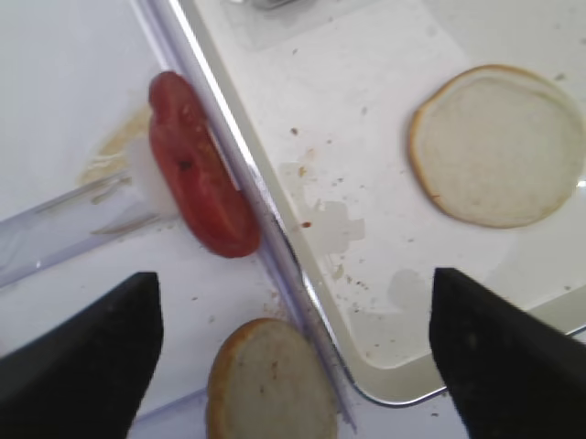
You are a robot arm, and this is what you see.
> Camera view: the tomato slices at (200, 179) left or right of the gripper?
left
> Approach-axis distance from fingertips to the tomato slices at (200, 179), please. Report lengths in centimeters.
8.3
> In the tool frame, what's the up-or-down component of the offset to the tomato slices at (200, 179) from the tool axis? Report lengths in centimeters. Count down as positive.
-0.7
